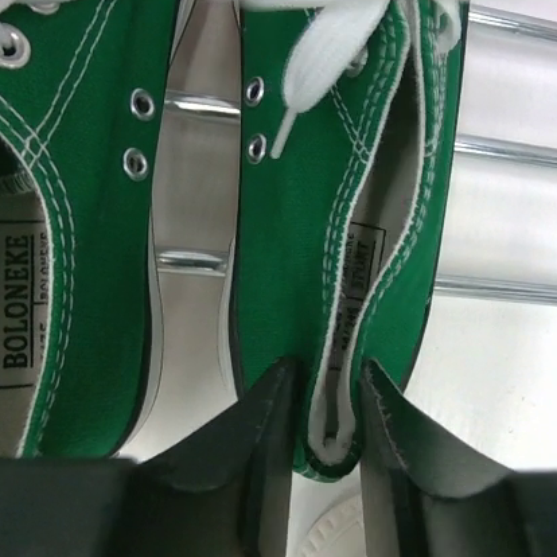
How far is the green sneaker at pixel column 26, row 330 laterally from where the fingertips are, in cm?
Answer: About 8.4cm left, I think.
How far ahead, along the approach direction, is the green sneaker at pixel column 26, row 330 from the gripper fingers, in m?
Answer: The green sneaker at pixel column 26, row 330 is 0.006m ahead.
